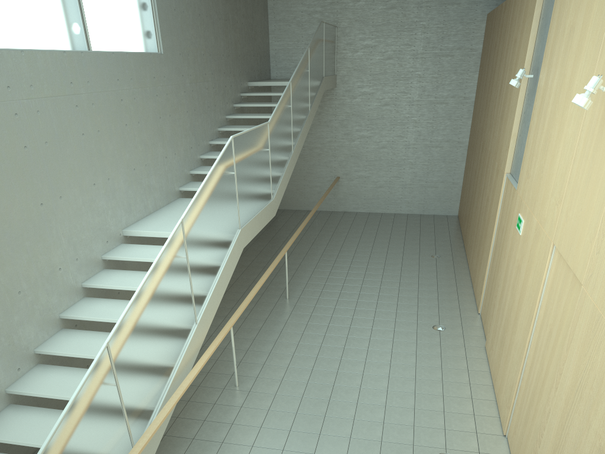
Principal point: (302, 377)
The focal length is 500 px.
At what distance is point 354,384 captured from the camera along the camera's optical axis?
610 centimetres

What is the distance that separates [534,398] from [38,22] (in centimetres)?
568

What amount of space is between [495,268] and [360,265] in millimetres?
3267

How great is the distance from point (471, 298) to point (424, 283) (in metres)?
0.92

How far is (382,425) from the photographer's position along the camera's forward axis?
17.7ft

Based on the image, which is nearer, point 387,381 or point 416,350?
point 387,381

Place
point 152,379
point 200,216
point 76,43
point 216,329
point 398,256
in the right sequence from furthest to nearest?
1. point 398,256
2. point 216,329
3. point 76,43
4. point 200,216
5. point 152,379

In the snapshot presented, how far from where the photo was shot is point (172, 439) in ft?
17.3

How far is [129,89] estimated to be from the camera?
20.2ft

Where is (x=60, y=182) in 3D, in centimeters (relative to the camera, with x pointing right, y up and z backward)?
(-247, 198, -513)

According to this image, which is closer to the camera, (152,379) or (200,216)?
(152,379)

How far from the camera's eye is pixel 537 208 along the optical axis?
474 centimetres

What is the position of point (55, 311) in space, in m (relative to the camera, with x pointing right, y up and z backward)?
(-2.58, 0.69, -5.24)

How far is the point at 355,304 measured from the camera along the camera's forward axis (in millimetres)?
8098

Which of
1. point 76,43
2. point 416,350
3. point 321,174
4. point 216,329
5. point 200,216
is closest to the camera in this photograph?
point 200,216

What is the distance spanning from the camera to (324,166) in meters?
12.6

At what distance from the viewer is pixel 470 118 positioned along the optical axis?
11.4 meters

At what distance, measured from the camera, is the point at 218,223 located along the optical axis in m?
5.34

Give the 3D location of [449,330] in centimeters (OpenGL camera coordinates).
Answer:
(214, 68, -729)

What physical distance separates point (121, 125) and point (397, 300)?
467 centimetres

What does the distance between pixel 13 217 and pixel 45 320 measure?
1.03 m

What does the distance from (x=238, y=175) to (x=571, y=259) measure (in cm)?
375
